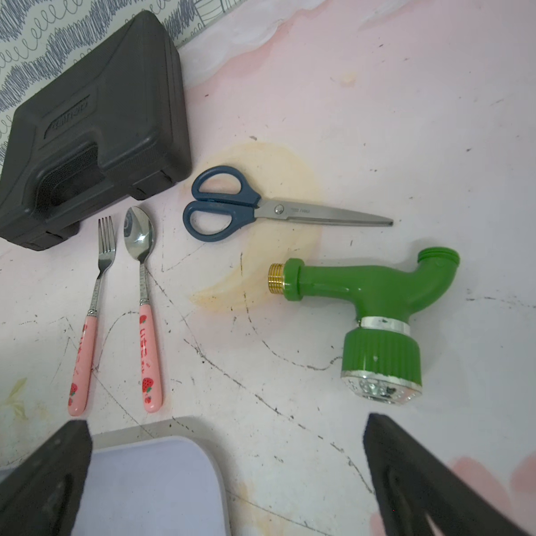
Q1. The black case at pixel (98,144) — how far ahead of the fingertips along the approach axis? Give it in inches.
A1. 9.2 in from the fingertips.

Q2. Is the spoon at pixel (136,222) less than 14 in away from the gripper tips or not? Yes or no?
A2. yes

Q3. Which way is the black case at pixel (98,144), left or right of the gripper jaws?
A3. Left, that's it.

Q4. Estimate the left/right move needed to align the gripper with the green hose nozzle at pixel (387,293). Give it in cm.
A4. Something like 9.1 cm right.

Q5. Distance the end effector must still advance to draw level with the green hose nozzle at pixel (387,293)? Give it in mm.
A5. About 83 mm, forward only.

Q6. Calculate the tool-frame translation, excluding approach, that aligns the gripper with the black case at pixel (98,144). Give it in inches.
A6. You'd move 4.7 in left and 2.2 in up.

